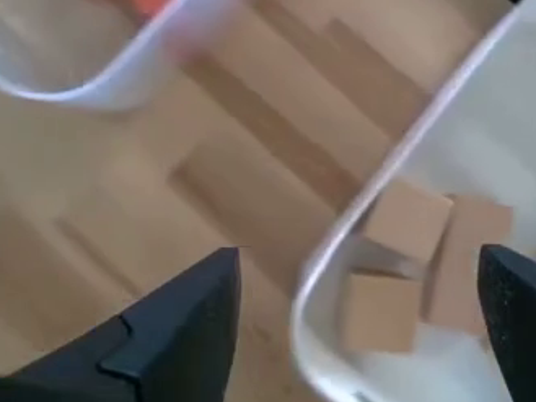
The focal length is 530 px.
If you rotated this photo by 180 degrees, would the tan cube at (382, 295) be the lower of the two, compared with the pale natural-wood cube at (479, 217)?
no

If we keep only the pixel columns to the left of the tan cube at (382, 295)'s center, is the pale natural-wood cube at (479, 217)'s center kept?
no

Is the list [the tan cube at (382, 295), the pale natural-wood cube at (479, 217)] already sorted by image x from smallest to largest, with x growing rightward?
yes

